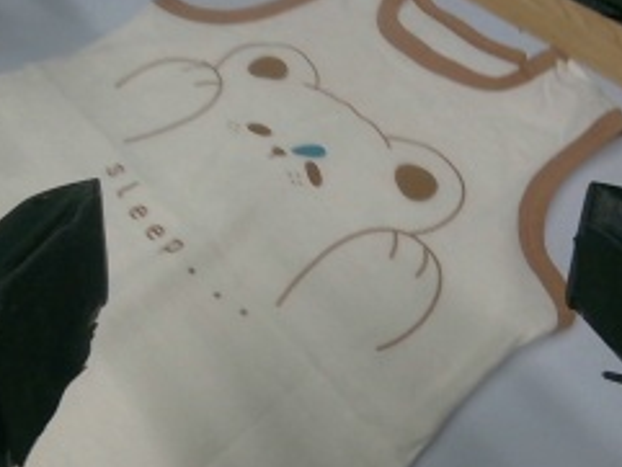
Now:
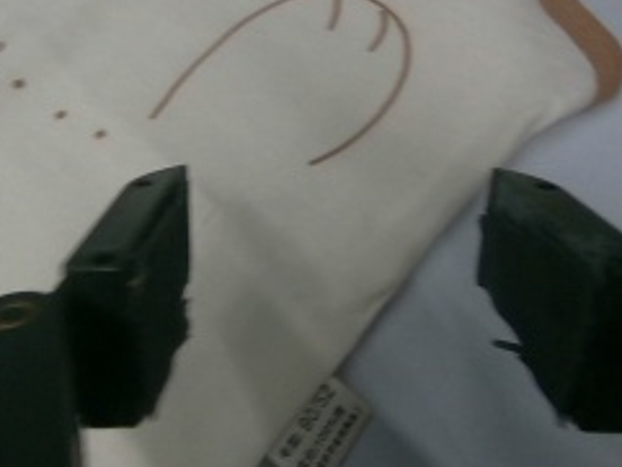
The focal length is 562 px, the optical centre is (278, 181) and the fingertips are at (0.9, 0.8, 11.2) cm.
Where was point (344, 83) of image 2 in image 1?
[400, 297]
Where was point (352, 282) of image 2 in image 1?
[404, 431]
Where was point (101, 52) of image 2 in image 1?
[244, 255]
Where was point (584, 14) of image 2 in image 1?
[552, 269]
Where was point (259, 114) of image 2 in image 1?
[345, 311]
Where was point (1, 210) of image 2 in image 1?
[181, 357]
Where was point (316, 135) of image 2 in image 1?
[381, 330]
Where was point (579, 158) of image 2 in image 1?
[546, 368]
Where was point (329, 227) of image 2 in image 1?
[390, 394]
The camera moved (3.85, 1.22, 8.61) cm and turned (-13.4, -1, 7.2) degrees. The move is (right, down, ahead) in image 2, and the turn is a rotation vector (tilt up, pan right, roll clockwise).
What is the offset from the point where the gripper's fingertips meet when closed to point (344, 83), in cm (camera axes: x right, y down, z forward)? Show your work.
Same point in image 1: (400, 297)
Lens distortion: small
Corrected for the turn = (400, 297) rotated by (13.4, 1, -7.2) degrees = (413, 148)
Disparity in x = 413 − 344 = 69 px
Pixels from centre = 413 − 278 = 135 px
Depth = (focal length × move right − pixels from centre × move ahead) / disparity = (562 × 3.85 − 135 × 8.61) / 69 = (2163.7 − 1162.35) / 69 = 1001.35 / 69 = 14.5 cm
Right of the camera = (x − centre x) × depth / focal length = (344 − 278) × 14.5 / 562 = 1.7 cm
Down from the camera = (y − centre y) × depth / focal length = (83 − 181) × 14.5 / 562 = -2.5 cm
From the fingertips = (right, down, depth) − fingertips = (1.7, -2.5, 14.5) − (0.9, 0.8, 11.2) = (0.8, -3.3, 3.3) cm
Between the fingers? no
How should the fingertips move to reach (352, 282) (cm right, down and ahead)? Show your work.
Same point in image 1: (404, 431)
Lens distortion: small
Corrected for the turn = (404, 431) rotated by (13.4, 1, -7.2) degrees = (426, 270)
Disparity in x = 426 − 352 = 74 px
Pixels from centre = 426 − 278 = 148 px
Depth = (focal length × move right − pixels from centre × move ahead) / disparity = (562 × 3.85 − 148 × 8.61) / 74 = (2163.7 − 1274.28) / 74 = 889.42 / 74 = 12.0 cm
Right of the camera = (x − centre x) × depth / focal length = (352 − 278) × 12.0 / 562 = 1.6 cm
Down from the camera = (y − centre y) × depth / focal length = (282 − 181) × 12.0 / 562 = 2.2 cm
From the fingertips = (right, down, depth) − fingertips = (1.6, 2.2, 12.0) − (0.9, 0.8, 11.2) = (0.7, 1.4, 0.8) cm
Between the fingers? maybe
